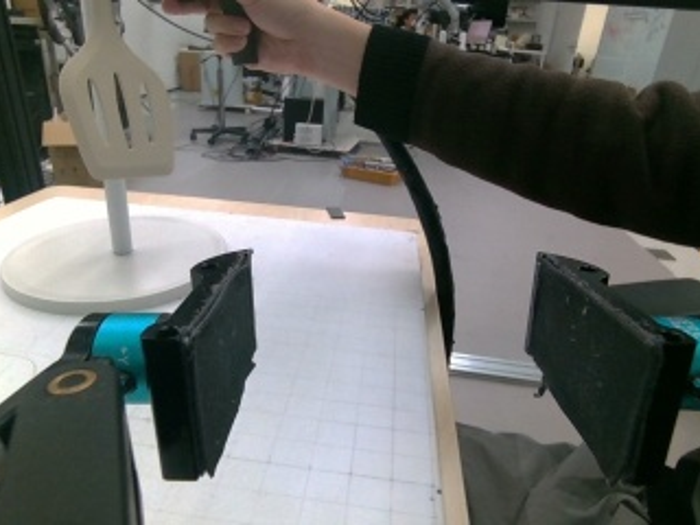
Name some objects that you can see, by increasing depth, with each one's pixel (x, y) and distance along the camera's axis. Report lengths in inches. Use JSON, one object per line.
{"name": "beige slotted spatula", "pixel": [119, 114], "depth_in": 14.3}
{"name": "white utensil stand", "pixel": [119, 263], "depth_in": 18.2}
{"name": "cardboard box", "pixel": [68, 169], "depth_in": 92.6}
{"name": "cardboard box", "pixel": [189, 62], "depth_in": 175.5}

